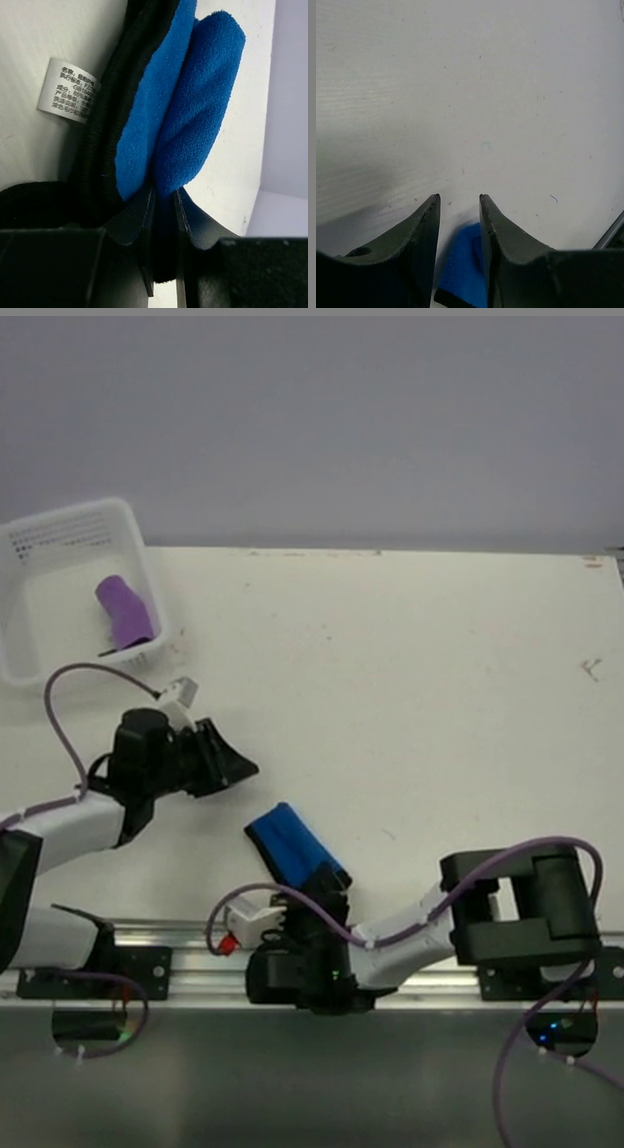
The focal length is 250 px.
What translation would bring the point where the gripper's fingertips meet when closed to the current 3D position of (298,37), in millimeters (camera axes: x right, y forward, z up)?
(342, 439, 302)

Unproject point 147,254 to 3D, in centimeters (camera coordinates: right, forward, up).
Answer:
(-0.2, 8.3, -3.3)

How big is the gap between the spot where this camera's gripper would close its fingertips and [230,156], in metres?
0.27

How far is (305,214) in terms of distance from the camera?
2.602 ft

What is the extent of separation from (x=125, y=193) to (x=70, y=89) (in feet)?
0.17

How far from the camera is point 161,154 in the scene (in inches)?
5.25

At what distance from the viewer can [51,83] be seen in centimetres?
10.1

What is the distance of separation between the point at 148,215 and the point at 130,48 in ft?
0.24

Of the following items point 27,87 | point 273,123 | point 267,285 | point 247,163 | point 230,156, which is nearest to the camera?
point 267,285

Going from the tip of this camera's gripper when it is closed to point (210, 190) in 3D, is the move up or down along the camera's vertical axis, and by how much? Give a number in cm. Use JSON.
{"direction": "down", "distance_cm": 2.6}

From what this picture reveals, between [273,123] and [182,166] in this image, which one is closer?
[182,166]

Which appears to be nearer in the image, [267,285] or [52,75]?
[267,285]

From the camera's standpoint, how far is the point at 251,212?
83.6cm

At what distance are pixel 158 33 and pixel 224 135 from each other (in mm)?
247

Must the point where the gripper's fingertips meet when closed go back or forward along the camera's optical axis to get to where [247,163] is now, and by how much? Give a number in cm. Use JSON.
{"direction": "forward", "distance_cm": 39.8}

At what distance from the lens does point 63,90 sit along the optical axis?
10.6cm

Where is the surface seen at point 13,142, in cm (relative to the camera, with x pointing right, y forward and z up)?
(-5.0, 9.2, 0.4)

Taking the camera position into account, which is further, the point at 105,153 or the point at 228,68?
the point at 228,68

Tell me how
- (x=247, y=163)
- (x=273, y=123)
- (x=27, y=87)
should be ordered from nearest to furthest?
(x=27, y=87)
(x=247, y=163)
(x=273, y=123)

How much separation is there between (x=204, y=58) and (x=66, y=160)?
8.6 centimetres

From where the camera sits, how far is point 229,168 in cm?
40.2

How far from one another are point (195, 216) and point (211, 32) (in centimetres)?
9.9

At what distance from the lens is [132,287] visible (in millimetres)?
62

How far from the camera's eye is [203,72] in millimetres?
132

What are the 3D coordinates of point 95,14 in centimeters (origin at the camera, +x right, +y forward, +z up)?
(-2.6, 11.5, 6.3)

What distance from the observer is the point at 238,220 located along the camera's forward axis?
567 millimetres

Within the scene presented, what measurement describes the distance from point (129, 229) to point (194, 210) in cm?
3.0
